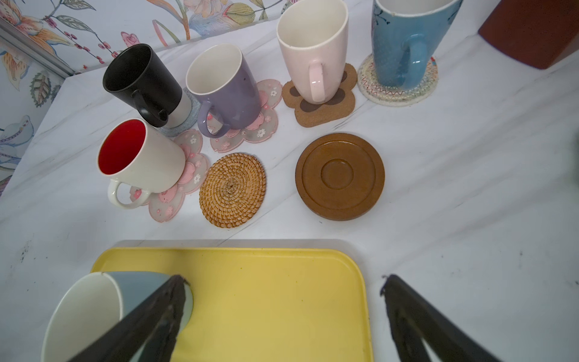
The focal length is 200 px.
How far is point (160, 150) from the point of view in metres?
0.289

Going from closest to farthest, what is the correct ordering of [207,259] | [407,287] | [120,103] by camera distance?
[407,287] → [207,259] → [120,103]

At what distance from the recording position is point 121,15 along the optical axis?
0.482 metres

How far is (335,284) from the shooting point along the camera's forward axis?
0.722ft

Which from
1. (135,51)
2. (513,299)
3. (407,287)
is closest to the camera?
(407,287)

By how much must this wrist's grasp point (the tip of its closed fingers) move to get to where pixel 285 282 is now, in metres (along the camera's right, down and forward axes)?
(0.005, 0.070, 0.140)

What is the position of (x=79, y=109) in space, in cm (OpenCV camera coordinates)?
(-50.4, -14.1, 50.5)

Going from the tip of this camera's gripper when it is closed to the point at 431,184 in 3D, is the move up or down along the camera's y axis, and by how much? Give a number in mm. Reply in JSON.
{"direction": "up", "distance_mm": 35}

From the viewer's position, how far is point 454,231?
211mm

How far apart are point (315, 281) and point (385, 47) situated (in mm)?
257

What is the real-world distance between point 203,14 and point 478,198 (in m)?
0.595

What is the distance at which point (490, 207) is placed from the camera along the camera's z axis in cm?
21.0

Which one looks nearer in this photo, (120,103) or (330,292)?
(330,292)

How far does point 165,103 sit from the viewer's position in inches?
13.00

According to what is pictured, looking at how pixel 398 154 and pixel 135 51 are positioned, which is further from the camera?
pixel 135 51

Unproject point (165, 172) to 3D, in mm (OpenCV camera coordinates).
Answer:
(-174, 2, 304)

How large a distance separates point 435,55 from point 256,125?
0.916 feet

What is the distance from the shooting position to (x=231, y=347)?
225 mm

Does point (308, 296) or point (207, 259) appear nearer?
point (308, 296)

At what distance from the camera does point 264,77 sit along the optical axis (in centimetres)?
37.0

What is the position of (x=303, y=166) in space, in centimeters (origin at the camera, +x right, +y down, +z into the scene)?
(3.0, -0.6, 27.5)

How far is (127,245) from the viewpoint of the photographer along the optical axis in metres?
0.318

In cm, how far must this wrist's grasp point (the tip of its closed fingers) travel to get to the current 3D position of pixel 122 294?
16.0

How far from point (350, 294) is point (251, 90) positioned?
0.272m

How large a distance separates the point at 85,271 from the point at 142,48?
0.342m

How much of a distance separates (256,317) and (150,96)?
32.0cm

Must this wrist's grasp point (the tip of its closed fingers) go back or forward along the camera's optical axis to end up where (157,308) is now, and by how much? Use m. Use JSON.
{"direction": "back", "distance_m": 0.018}
